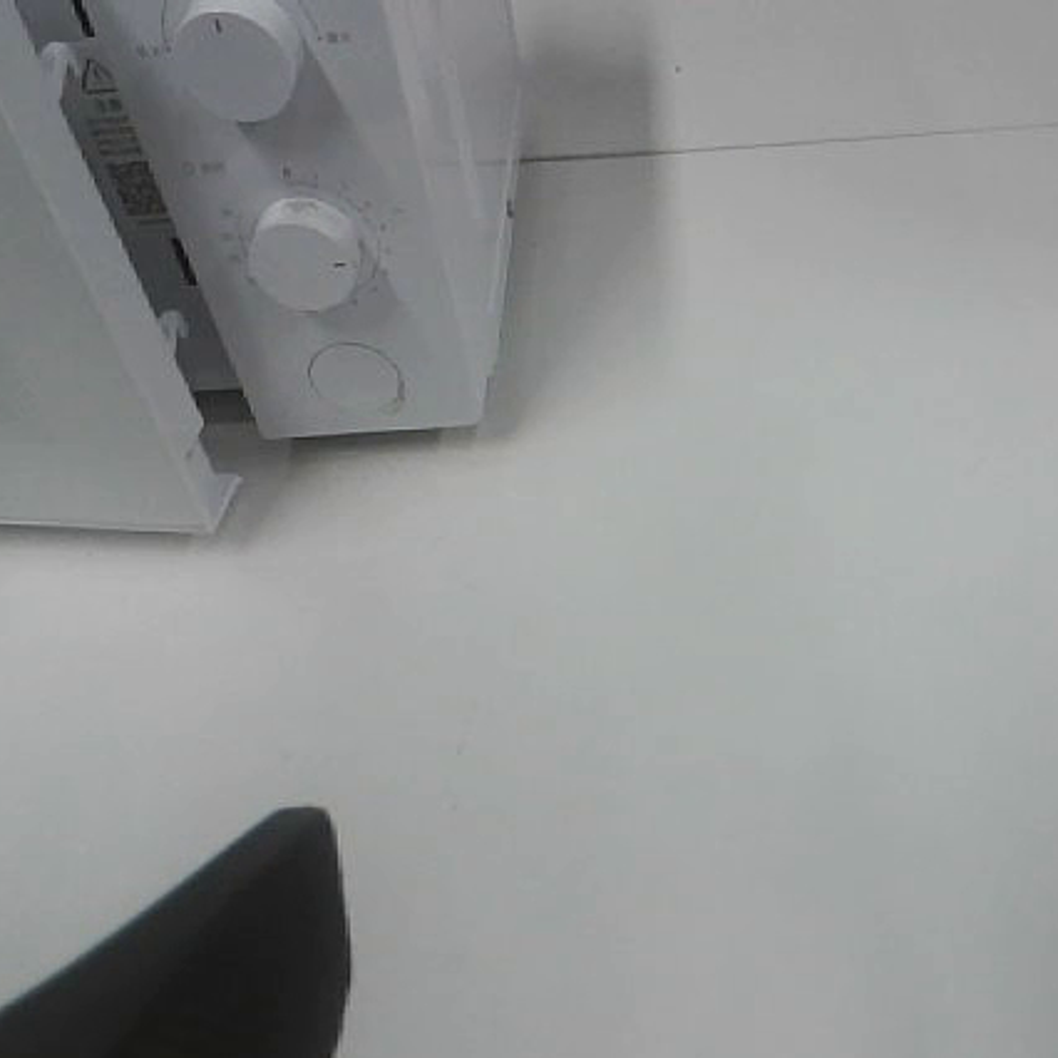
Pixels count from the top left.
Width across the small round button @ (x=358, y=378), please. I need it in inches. It measures about 1.4 inches.
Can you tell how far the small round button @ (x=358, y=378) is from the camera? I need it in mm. Its depth is about 498 millimeters.
